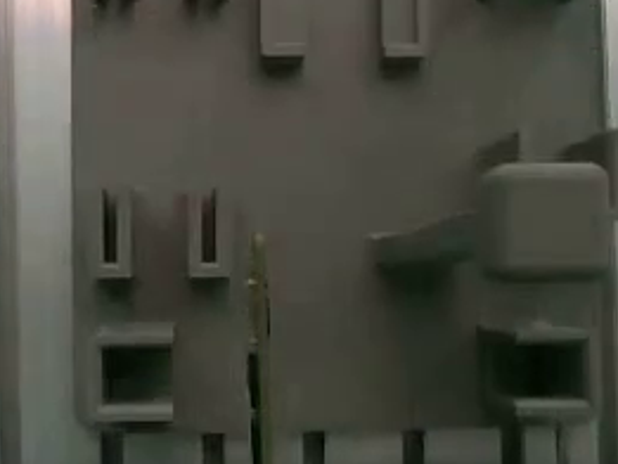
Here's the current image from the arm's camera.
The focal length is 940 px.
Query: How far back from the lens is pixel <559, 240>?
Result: Depth: 238 millimetres.
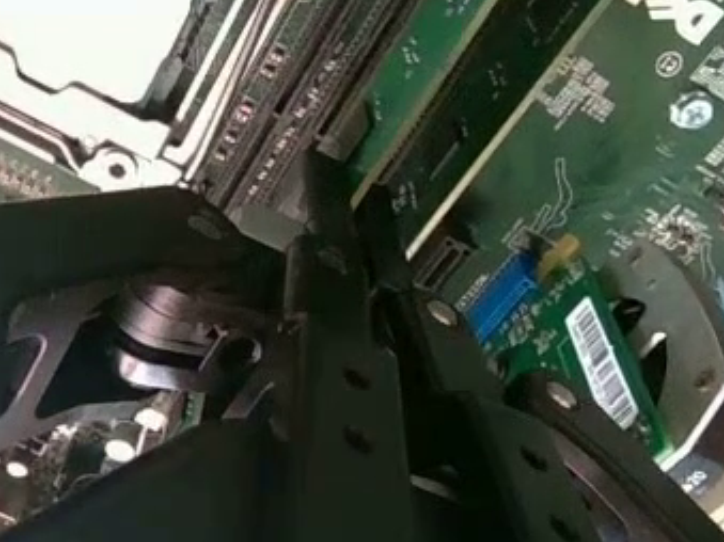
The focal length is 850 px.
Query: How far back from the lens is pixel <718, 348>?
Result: Depth: 141 millimetres.
